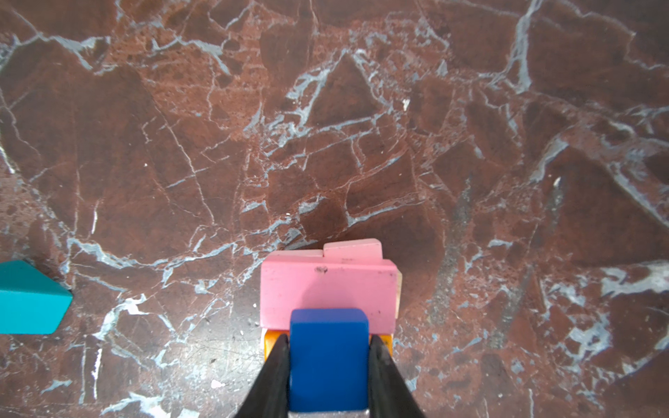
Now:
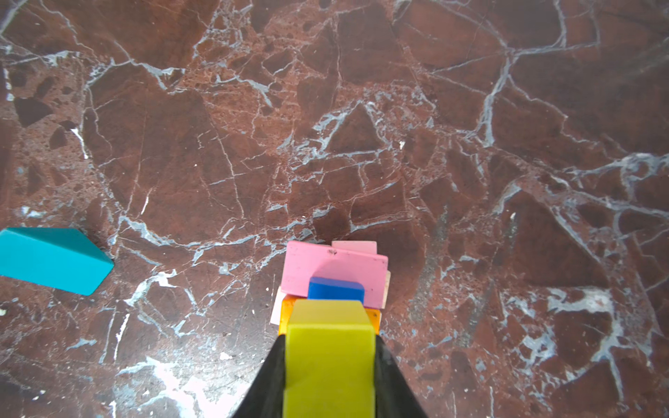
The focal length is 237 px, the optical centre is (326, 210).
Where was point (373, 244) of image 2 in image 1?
[377, 245]
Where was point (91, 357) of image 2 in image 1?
[69, 398]
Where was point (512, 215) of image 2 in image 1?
[556, 181]
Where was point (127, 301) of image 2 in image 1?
[96, 335]
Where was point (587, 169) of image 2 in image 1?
[660, 107]
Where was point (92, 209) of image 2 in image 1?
[34, 234]
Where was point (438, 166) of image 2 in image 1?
[455, 128]
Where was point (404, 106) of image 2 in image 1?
[405, 50]
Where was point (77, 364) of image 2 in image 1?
[56, 407]
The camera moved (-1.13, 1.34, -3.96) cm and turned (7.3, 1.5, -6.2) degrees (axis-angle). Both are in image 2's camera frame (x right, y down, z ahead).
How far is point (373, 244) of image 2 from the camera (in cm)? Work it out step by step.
Match in image 1: (377, 245)
Lens distortion: small
Corrected for the turn = (377, 245) rotated by (-7.3, -1.5, 6.2) degrees = (366, 281)
Parallax in y = 281 - 244 = 37 px
Pixels from centre = 281 - 210 = 71 px
Depth = (focal length * move down - pixels from centre * move ahead) / parallax = (237 * 1.34 - 71 * (-3.96)) / 37 = (317.58 - (-281.16)) / 37 = 598.74 / 37 = 16.2 cm
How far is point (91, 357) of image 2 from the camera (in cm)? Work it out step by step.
Match in image 1: (69, 398)
Lens distortion: small, but non-square pixels can throw off triangulation
Depth ~ 17.6 cm
